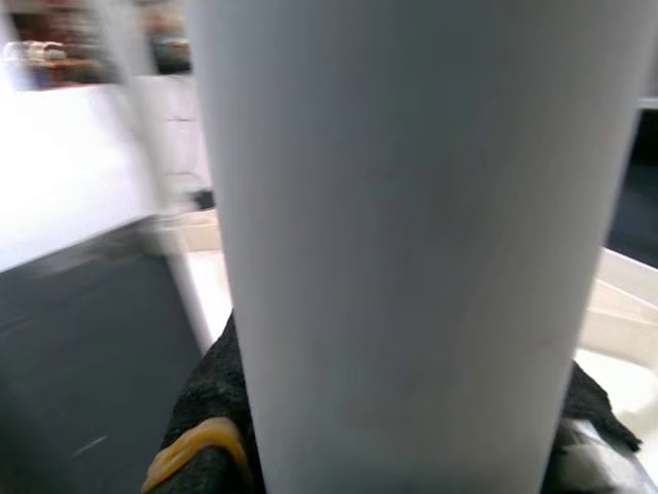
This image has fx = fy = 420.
measured distance pixel column 546, row 34 to pixel column 152, row 58 (cm)	45.6
distance from camera to pixel column 416, row 204 (cm)	4.5
pixel column 152, row 58 farther than pixel column 430, row 74 by (cm)	37.5
depth at pixel column 392, row 248 (cm)	4.7
estimated depth of pixel column 256, row 277 (cm)	5.5
pixel column 546, row 34 depth from viewpoint (cm)	3.8
Distance (pixel column 430, row 74, pixel column 256, row 277) (cm)	3.2
depth to pixel column 562, row 270 (cm)	5.0
